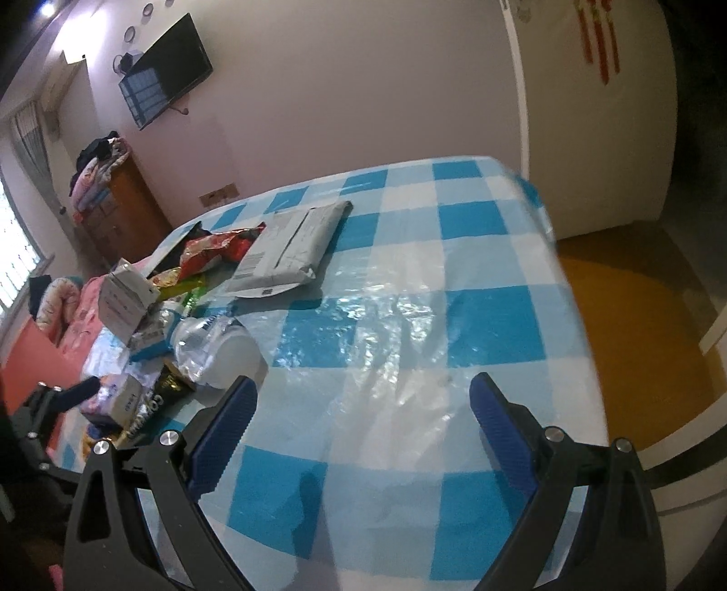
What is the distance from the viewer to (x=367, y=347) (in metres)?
0.17

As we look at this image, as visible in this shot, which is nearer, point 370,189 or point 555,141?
point 370,189

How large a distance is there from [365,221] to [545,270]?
172mm

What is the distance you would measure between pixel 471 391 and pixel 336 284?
137 mm

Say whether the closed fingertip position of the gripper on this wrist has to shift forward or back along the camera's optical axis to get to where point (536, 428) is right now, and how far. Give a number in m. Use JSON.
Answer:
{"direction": "back", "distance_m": 0.061}

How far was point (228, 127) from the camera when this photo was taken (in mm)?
1173

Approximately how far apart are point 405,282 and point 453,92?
1190 mm

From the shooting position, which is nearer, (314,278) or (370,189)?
(314,278)

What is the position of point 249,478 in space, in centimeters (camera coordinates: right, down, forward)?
(-6.8, 10.3, 13.0)

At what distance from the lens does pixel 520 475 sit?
0.201ft

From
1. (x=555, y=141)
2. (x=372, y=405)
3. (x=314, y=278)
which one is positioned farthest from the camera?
(x=555, y=141)

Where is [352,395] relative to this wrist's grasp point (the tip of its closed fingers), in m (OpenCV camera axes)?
(-0.009, 0.016, 0.023)

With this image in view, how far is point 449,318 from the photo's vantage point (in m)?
0.17

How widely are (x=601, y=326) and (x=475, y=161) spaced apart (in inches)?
33.31

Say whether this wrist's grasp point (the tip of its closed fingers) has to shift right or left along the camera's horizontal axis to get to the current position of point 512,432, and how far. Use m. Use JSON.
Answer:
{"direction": "right", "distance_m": 0.045}

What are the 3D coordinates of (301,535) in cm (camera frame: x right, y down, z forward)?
(-3.3, 11.9, 10.3)

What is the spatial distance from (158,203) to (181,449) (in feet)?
7.75

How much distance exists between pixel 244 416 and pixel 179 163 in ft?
6.47

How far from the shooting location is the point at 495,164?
294 mm

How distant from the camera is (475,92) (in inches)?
34.91

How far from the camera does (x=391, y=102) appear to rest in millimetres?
1005

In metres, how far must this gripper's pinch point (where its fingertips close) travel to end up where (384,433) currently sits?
0.03

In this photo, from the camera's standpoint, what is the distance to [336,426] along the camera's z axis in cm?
14.2

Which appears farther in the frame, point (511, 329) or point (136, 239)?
point (136, 239)

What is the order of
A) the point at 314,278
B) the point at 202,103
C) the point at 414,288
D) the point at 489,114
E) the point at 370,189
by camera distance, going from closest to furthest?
the point at 414,288, the point at 314,278, the point at 370,189, the point at 489,114, the point at 202,103

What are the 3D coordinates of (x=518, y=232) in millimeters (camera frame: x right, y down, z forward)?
(126, -57, 202)

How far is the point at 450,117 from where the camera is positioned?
3.305ft
